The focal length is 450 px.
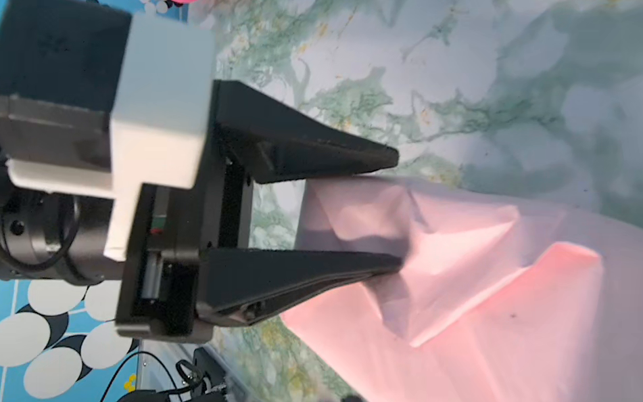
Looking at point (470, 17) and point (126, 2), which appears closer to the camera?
point (470, 17)

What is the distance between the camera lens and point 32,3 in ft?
0.329

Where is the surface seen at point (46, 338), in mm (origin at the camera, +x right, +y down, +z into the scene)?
(-413, 190, 699)

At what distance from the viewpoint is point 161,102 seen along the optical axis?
4.06 inches

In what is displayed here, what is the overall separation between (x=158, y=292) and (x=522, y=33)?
248 millimetres

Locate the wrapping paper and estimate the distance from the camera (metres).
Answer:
(525, 333), 0.151 metres

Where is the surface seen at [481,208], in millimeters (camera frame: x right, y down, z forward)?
(59, 2, 166)

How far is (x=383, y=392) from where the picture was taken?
186 millimetres

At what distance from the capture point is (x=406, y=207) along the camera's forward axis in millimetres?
188

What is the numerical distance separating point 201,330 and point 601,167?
0.725 ft

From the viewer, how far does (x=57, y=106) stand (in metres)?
0.095

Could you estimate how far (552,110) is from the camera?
0.869 ft

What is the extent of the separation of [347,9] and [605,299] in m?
0.307

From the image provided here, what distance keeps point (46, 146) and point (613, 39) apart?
0.268 metres

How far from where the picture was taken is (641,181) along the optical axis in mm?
235

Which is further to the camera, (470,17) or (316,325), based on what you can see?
(470,17)

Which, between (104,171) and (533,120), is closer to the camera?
(104,171)

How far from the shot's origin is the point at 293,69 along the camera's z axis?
44.4 cm
